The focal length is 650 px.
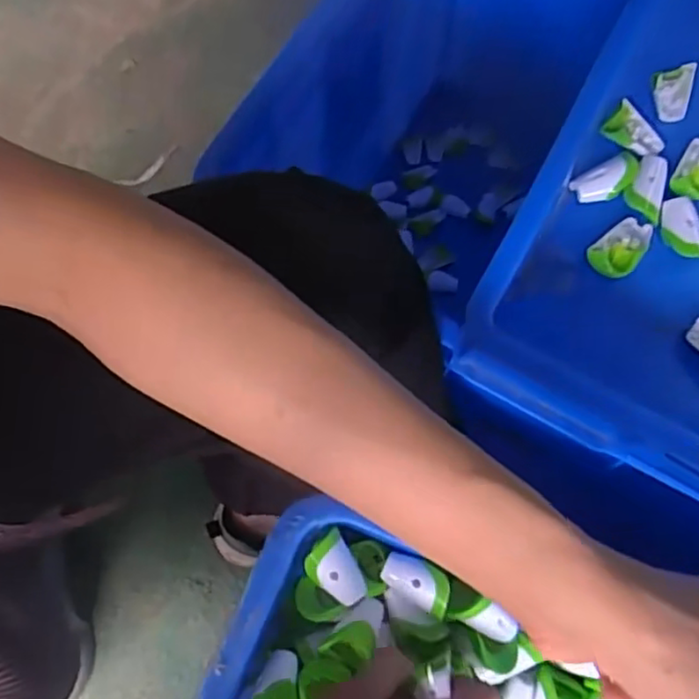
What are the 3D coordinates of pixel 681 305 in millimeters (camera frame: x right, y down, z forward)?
(219, -29, 427)

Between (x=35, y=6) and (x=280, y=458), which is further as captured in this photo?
(x=35, y=6)

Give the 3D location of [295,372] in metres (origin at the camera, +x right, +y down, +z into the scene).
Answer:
(-0.020, 0.009, 0.245)

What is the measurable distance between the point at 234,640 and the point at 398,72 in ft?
2.092

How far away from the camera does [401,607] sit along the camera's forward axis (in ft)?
1.335

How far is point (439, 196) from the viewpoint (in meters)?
0.854

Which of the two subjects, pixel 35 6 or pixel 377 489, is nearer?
pixel 377 489

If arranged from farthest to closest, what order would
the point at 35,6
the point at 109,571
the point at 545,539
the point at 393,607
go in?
the point at 35,6 → the point at 109,571 → the point at 393,607 → the point at 545,539

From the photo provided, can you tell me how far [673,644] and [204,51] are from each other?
0.978 meters

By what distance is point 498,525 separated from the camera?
0.781 feet

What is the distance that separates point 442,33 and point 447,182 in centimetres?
18.5

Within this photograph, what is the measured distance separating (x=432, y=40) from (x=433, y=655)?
2.271 feet

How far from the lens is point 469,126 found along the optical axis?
2.878 ft

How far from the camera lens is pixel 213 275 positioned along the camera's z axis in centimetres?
24.7

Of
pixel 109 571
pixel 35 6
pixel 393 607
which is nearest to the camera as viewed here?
pixel 393 607

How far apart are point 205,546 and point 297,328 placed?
55.3 centimetres

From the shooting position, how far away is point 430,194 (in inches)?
33.74

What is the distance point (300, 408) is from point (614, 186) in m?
0.318

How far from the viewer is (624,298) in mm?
428

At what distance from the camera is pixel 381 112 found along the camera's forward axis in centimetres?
77.9

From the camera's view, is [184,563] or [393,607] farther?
[184,563]

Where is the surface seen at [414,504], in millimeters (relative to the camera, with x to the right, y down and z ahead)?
(25, 60, 250)

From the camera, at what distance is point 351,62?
64.4cm
